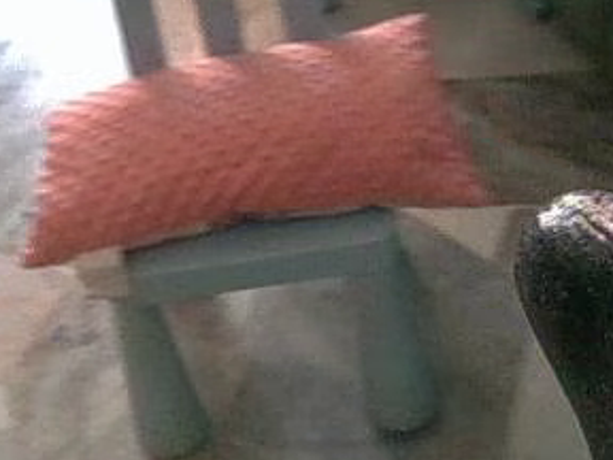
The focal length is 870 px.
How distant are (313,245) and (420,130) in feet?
0.475

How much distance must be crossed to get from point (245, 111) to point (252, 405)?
14.85 inches

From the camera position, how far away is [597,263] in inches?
3.58

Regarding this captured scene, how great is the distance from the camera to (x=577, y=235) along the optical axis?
0.095m

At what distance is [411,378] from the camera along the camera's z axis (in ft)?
3.165

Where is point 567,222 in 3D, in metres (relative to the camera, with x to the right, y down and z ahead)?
(0.028, -0.001, 0.098)

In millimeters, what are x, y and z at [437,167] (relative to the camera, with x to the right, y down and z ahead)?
(117, -58, 802)

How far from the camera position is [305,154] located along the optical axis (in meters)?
0.803

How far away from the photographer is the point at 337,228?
83.9cm

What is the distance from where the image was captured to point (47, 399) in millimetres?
1071

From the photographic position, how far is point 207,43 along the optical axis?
96.7cm

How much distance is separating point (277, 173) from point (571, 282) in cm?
70.9

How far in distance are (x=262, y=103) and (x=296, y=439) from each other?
0.391 metres

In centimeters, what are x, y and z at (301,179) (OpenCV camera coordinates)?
(-0.6, -4.7, 80.3)

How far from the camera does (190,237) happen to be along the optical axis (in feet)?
2.736

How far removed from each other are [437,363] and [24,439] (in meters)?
0.499

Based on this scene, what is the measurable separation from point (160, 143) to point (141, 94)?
0.294 feet

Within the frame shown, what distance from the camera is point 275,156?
2.630ft
